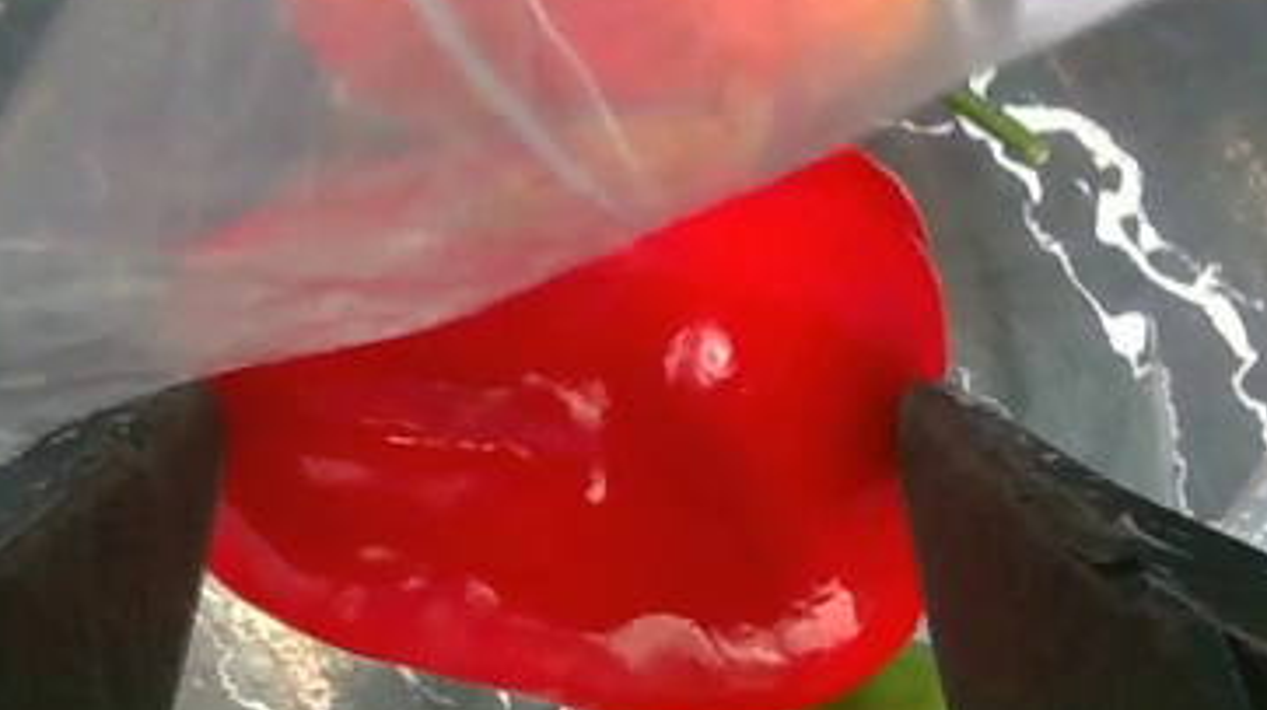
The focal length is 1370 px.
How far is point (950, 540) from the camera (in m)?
0.134
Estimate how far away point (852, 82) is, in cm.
20.7
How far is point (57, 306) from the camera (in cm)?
21.3
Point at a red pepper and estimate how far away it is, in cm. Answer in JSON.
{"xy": [603, 491], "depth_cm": 14.2}
